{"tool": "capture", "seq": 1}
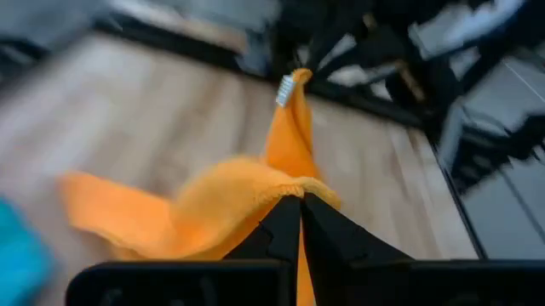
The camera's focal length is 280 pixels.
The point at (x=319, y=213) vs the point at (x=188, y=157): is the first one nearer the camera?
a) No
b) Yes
b)
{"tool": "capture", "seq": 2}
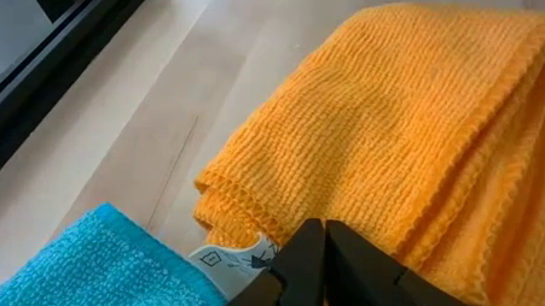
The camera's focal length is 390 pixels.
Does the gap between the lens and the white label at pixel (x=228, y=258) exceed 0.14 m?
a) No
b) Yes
a)
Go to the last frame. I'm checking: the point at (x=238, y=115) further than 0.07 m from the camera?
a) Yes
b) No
a)
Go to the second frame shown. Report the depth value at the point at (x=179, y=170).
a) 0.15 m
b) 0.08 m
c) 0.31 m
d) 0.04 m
a)
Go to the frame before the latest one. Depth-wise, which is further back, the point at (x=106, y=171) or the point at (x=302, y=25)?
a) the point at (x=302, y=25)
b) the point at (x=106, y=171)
a)
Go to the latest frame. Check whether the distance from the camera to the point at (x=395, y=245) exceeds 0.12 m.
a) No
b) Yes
a)
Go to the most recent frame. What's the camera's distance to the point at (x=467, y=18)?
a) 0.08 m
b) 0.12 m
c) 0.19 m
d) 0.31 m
b)
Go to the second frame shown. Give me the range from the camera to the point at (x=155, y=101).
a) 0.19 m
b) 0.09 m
a)
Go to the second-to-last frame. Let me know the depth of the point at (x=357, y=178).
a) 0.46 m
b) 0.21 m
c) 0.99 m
a)
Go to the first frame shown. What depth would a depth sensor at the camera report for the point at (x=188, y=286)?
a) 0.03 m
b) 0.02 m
a)
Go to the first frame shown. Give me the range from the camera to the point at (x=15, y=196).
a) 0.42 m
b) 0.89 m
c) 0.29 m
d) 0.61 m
c)
